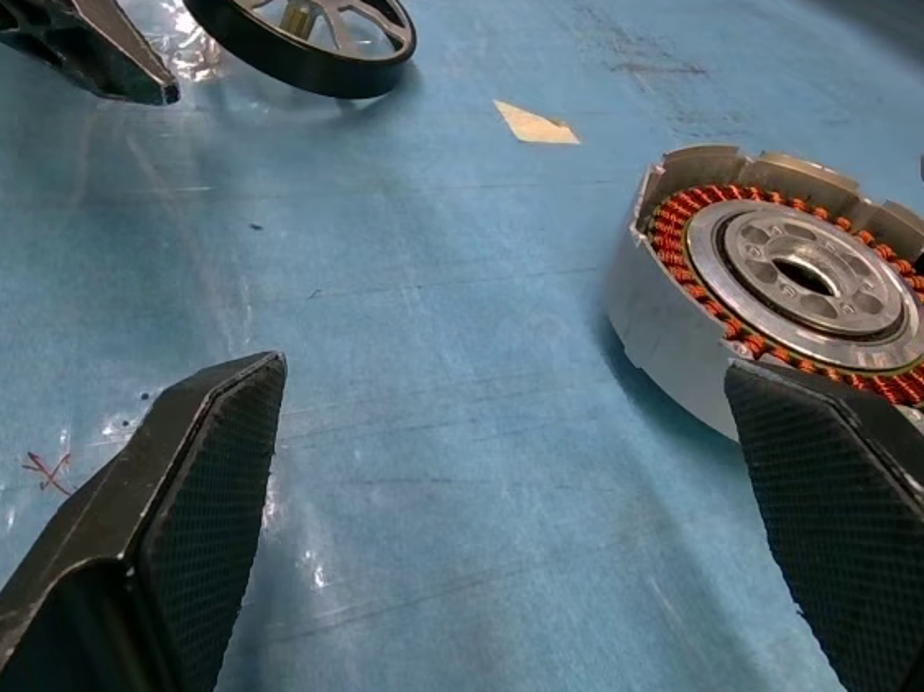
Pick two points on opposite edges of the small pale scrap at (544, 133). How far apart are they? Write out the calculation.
Physical size ≈ 3.1 cm
Edges: (502, 117), (573, 144)
Size in pixels = √((573 - 502)² + (144 - 117)²) = 76 px
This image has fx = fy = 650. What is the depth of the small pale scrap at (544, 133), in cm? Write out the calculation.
Depth = focal length · physical size / size in pixels = 650 · 3.1 / 76 = 26.5 cm
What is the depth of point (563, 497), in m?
0.154
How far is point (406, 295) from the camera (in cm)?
18.9
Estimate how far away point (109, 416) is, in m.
0.144
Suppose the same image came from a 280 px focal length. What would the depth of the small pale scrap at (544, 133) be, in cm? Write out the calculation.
Depth = focal length · physical size / size in pixels = 280 · 3.1 / 76 = 11.4 cm
